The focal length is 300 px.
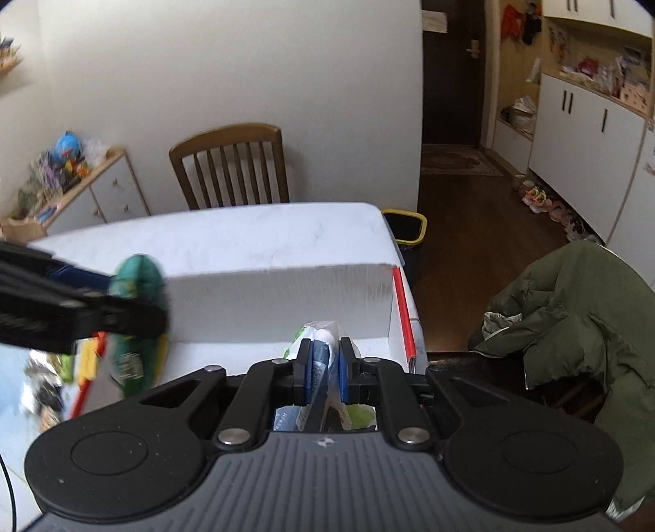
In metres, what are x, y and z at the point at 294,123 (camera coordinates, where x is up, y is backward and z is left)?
(0.582, -1.092, 0.117)

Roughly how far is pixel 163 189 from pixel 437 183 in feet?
6.04

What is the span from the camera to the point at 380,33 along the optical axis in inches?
33.15

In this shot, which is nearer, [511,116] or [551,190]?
[551,190]

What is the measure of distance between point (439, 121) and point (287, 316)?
2821 mm

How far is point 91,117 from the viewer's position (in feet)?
3.12

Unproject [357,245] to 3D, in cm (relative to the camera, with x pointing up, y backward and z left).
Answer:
(4.1, -46.4, -5.0)

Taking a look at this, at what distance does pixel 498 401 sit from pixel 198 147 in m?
1.20

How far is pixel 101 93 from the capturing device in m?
0.89

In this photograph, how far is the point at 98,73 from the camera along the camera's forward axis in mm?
820

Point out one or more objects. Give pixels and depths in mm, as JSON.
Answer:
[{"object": "blue-and-white plastic packet", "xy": [321, 368], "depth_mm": 121}]

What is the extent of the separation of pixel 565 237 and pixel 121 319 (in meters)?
2.25

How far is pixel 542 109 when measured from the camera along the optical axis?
61.15 inches

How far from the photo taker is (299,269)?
0.898 feet

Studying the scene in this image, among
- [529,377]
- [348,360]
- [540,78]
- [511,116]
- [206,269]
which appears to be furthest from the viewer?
[511,116]

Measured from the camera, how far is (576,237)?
4.789ft

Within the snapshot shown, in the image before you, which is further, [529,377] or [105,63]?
[105,63]

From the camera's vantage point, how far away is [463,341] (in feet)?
3.83
